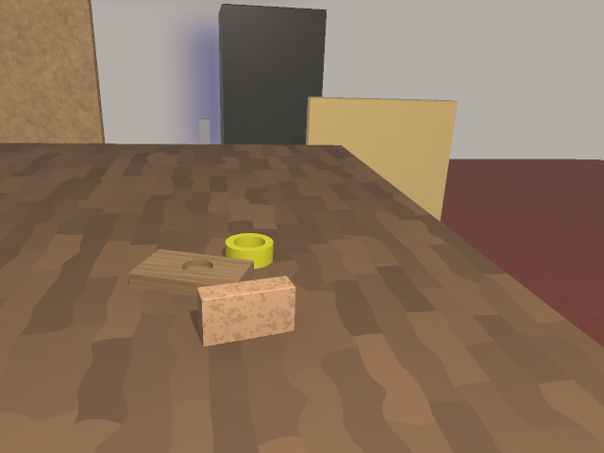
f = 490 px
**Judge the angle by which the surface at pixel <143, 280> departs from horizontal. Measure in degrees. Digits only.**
90

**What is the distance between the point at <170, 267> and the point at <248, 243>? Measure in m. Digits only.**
0.10

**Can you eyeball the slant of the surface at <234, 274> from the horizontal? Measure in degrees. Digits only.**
0

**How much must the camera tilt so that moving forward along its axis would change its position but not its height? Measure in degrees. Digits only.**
20

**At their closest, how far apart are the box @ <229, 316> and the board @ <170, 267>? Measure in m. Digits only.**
0.04

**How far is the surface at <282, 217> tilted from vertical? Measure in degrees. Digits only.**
90

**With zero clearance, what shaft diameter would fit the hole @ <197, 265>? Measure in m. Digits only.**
0.03

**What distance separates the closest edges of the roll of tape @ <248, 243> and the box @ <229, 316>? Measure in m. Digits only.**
0.10

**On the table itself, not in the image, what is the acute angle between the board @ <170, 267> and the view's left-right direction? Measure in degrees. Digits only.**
12

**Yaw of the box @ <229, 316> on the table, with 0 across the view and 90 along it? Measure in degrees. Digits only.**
21

